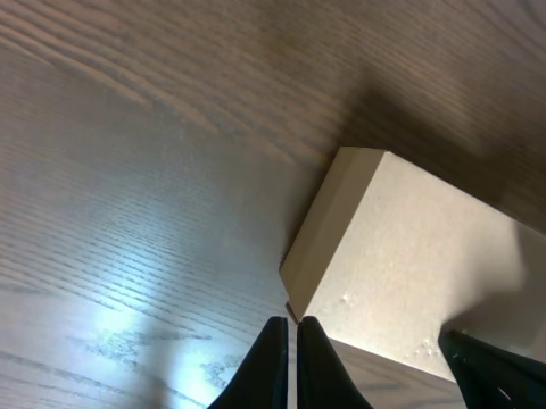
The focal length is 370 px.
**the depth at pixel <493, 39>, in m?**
0.346 metres.

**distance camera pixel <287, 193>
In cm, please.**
34.1 centimetres.

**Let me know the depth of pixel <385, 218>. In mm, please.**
251 millimetres.

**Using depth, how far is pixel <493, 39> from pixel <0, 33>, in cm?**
42.4 centimetres.

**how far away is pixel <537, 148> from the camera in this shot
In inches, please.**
14.7 inches.

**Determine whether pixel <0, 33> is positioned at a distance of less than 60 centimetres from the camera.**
Yes.

